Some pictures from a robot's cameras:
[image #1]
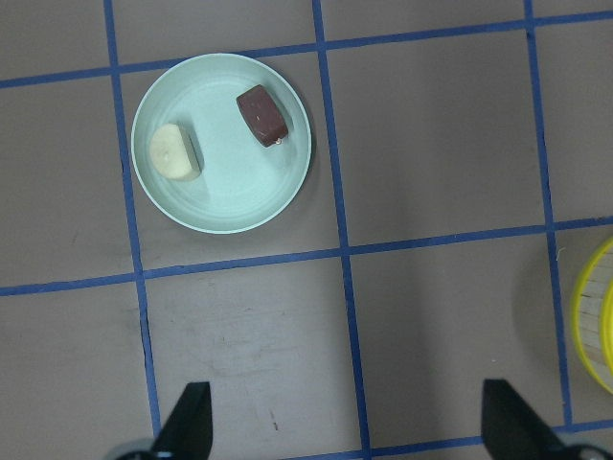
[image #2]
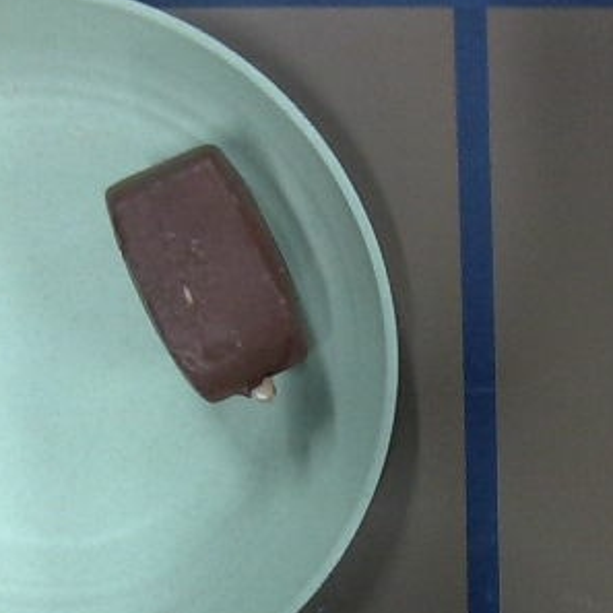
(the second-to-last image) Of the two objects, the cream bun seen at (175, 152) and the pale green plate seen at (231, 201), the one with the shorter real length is the cream bun.
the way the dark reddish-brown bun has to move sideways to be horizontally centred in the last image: right.
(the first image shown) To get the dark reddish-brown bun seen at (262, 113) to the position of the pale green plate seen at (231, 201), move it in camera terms 4.1cm to the left, 9.1cm down and 4.3cm forward.
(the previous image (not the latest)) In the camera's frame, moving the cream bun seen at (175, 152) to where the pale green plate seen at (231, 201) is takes 5.4cm to the right, 5.2cm down and 3.6cm forward.
